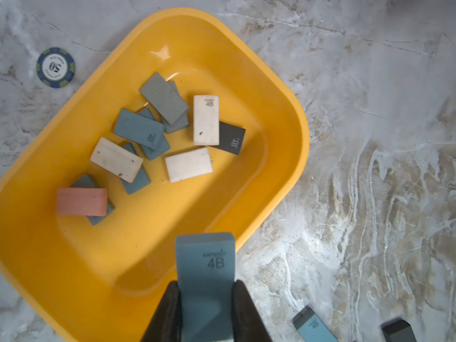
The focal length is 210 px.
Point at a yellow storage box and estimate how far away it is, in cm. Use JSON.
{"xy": [24, 237], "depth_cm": 17.9}
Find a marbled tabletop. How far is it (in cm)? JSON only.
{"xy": [366, 139], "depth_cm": 22.3}
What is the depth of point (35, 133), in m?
0.225
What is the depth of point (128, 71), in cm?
17.7
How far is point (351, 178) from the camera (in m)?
0.223
